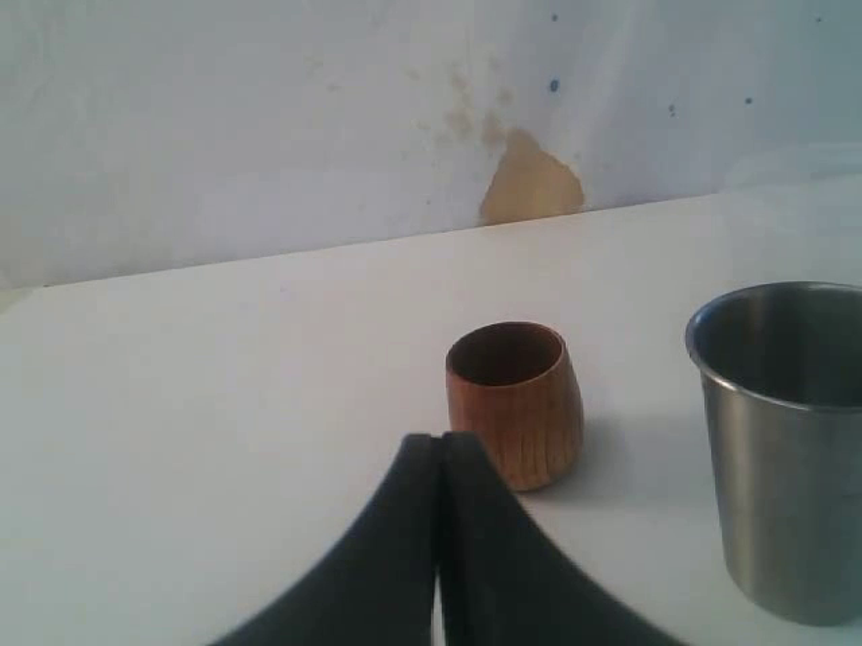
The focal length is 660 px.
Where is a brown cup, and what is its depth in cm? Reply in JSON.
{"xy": [513, 393], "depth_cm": 32.0}
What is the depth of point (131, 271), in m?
0.82
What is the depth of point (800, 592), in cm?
25.0
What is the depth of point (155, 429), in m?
0.48
